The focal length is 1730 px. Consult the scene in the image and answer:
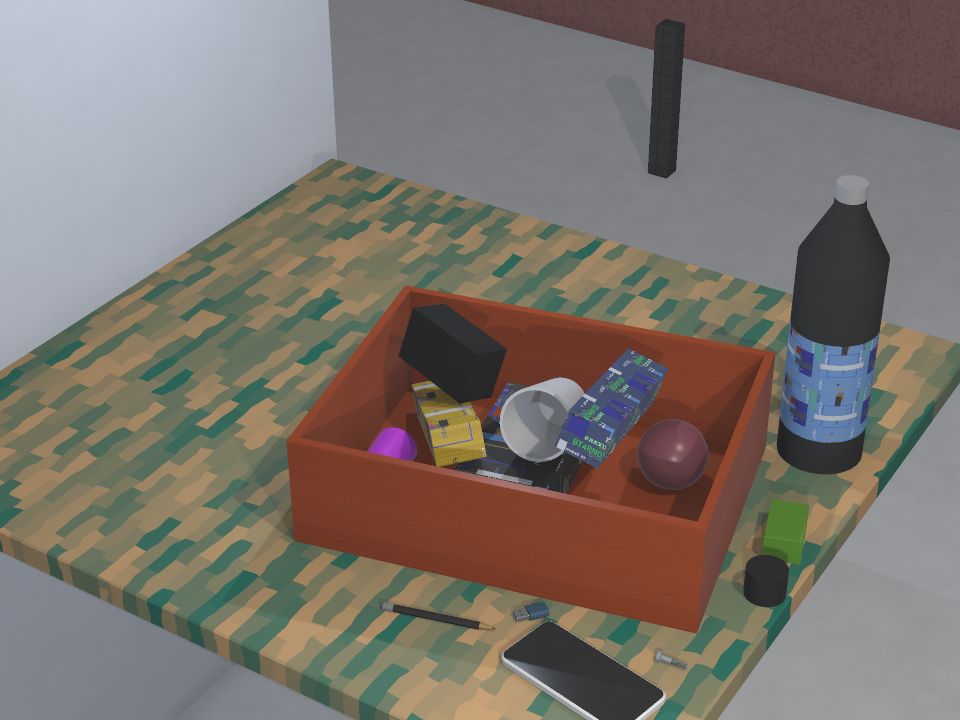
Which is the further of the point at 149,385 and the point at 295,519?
the point at 149,385

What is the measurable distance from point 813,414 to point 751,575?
8.59 inches

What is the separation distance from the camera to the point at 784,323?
2.009 metres

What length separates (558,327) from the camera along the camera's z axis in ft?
5.911

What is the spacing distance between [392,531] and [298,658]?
0.157 metres

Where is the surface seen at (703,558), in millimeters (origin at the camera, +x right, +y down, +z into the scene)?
(196, 174, 1521)

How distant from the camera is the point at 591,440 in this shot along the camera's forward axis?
156.8 centimetres

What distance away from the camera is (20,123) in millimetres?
1849

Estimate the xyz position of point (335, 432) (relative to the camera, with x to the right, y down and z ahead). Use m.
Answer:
(-0.143, 0.072, 1.708)

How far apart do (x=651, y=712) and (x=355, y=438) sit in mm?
453

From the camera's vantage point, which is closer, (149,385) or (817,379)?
(817,379)

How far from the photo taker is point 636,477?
5.772 ft

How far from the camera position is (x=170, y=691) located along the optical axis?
2419mm

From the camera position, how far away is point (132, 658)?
2.317 meters

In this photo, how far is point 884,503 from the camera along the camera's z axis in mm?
2856

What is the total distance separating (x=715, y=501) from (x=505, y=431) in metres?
0.230

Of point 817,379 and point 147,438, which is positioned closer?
point 817,379
